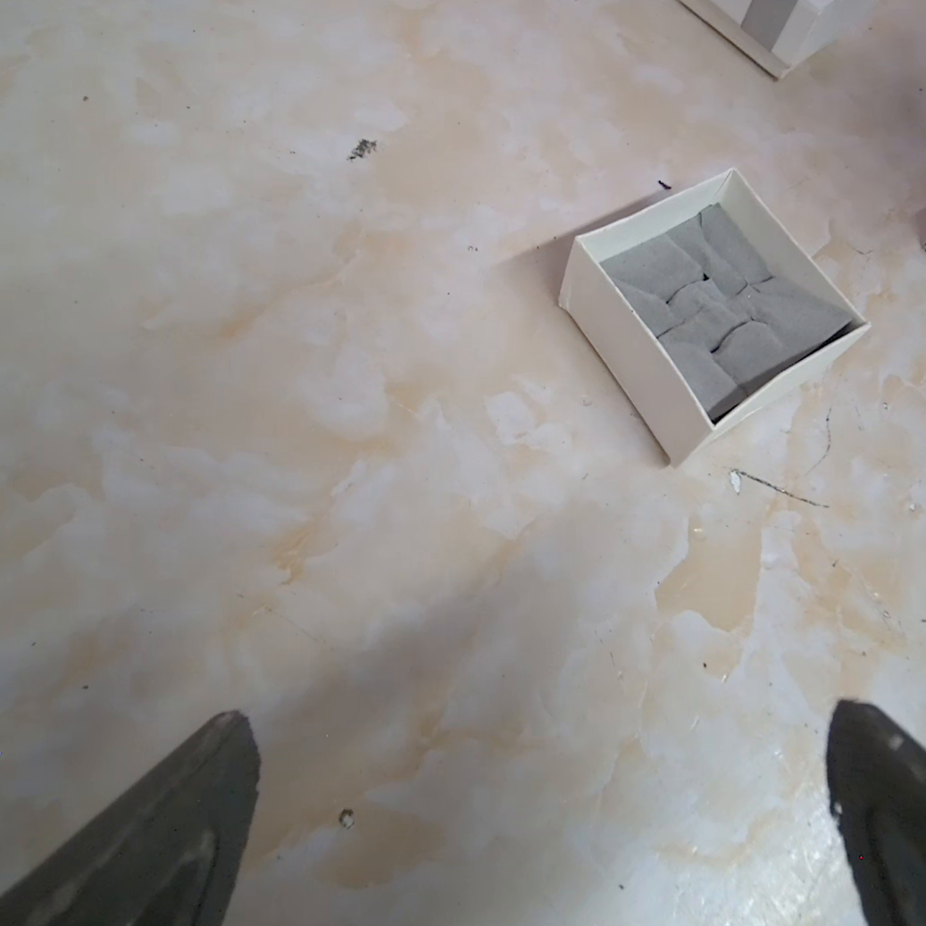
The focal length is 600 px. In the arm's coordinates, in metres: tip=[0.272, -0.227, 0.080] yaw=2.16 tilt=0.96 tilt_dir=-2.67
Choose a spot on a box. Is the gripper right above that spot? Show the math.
Box: pixel (592, 298)
Spot straight below the gripper: (493, 745)
Error right in the image ≈ 0.027 m
Error up in the image ≈ 0.124 m
Image right, in the arm's axes = (cos(yaw), sin(yaw)) = (cos(2.16), sin(2.16)) = (-0.556, 0.831)
Image up, in the arm's axes = (-sin(yaw), cos(yaw)) = (-0.831, -0.556)
Move = error right × image right + error up × image up = 0.027 × (-0.556, 0.831) + 0.124 × (-0.831, -0.556) = (-0.118, -0.047) m
New position = tip + move = (0.272, -0.227) + (-0.118, -0.047) = (0.154, -0.274) m
Distance to move = √((-0.118)² + (-0.047)²) = 0.127 m
Lined up (within 0.02 m)? 0.127 ≥ 0.02, so no
